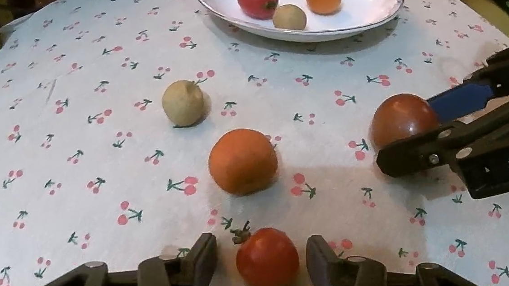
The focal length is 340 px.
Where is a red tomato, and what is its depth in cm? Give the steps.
Location: (267, 261)
Opposite edges: (246, 281), (291, 241)
Span in the image = sqrt((291 - 246)^2 + (281 - 241)^2) = 60 px
Real span: about 2.6 cm
Distance from the camera = focal length * real span / span in the image = 340 * 2.6 / 60 = 14.7 cm
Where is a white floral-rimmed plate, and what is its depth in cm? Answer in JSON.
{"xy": [372, 0], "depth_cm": 26.3}
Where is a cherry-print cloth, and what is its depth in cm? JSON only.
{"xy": [58, 163], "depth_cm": 19.1}
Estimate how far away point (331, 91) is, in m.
0.221
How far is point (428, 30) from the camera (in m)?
0.260
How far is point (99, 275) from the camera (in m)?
0.084
